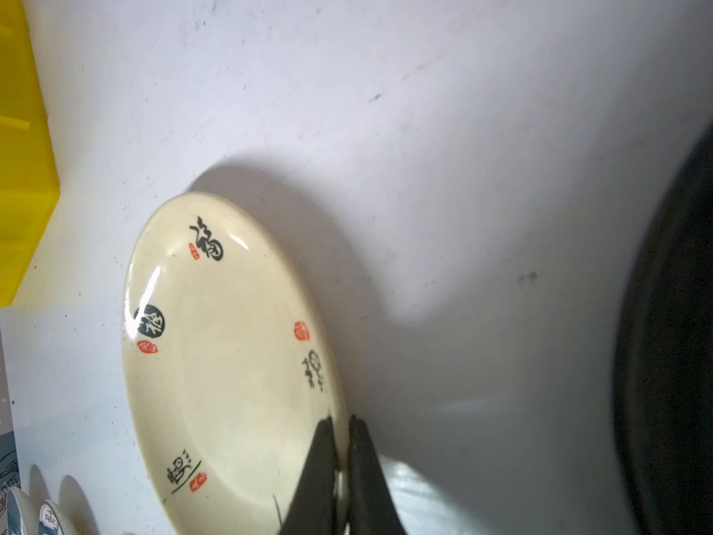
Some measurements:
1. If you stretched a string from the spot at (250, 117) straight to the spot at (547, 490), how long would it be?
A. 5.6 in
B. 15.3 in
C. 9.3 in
A.
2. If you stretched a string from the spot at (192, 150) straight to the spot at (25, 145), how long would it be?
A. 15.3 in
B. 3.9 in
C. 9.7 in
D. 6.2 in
C.
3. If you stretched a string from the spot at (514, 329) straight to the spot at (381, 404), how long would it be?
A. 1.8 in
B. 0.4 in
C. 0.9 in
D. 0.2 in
A.
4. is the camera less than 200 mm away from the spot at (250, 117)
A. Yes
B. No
A.
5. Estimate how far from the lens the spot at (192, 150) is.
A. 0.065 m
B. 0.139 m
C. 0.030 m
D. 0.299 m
B.
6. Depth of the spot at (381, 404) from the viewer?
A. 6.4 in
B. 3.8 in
B.
